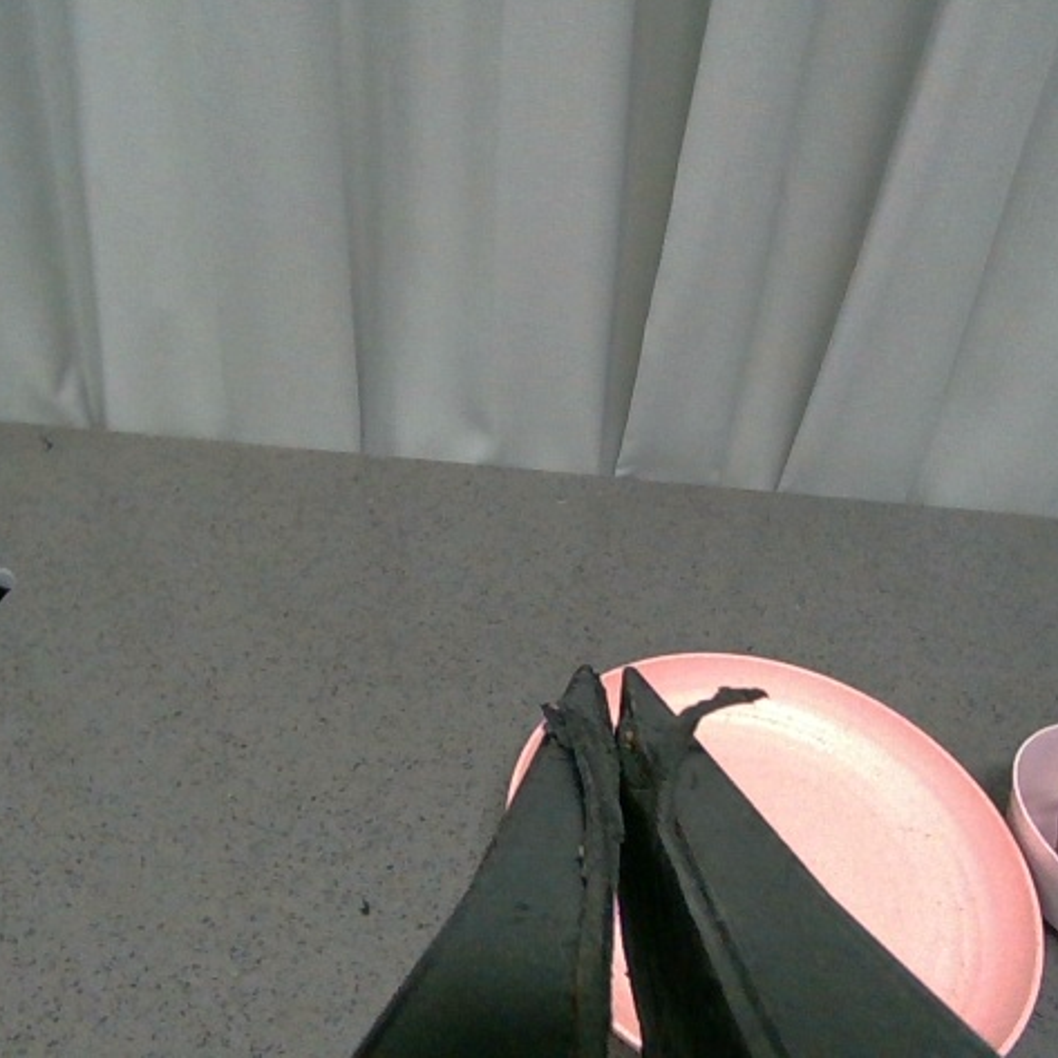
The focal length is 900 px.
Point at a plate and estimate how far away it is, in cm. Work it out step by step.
Position in the image: (886, 822)
Endpoints: (719, 653), (1041, 975)
Span in pixels = √((1041 − 719)² + (975 − 653)²) = 455 px
Actual span ≈ 19.9 cm
Distance from the camera = focal length × actual span ÷ span in pixels = 900 × 19.9 ÷ 455 = 39.4 cm
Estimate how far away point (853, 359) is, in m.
0.625
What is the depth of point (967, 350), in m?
0.630
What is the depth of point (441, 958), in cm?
6.1
